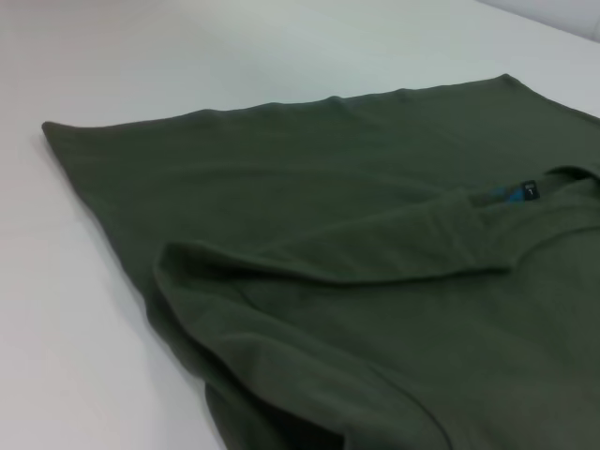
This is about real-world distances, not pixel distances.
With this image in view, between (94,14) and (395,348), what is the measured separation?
2.062 feet

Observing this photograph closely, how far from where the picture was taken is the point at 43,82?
53.1 centimetres

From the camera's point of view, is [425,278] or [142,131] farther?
[142,131]

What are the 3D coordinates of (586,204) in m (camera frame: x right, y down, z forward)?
(0.223, -0.018, 0.439)

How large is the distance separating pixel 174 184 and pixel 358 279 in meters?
0.154

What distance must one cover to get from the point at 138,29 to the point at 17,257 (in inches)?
18.07

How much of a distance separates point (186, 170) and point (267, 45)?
0.341 m

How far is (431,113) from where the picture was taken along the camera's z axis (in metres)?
0.572

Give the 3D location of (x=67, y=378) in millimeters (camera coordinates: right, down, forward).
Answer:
(-99, 66, 252)

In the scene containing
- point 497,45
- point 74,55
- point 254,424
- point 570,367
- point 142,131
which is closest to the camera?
point 254,424

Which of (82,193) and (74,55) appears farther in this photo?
(74,55)

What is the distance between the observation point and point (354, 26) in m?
0.822

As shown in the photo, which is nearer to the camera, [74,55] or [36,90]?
[36,90]

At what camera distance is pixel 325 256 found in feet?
1.139

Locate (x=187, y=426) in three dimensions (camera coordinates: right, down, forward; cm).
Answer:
(-4.4, 8.2, 23.9)

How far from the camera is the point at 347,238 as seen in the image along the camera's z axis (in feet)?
1.201

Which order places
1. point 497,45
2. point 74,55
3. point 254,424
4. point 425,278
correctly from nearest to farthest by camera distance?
point 254,424
point 425,278
point 74,55
point 497,45

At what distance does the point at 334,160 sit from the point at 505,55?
17.73 inches

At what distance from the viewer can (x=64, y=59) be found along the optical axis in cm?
58.6

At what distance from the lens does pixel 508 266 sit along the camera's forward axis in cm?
35.7

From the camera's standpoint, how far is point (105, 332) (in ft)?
0.910

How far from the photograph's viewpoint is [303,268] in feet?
1.091

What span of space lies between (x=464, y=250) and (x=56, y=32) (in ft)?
1.743
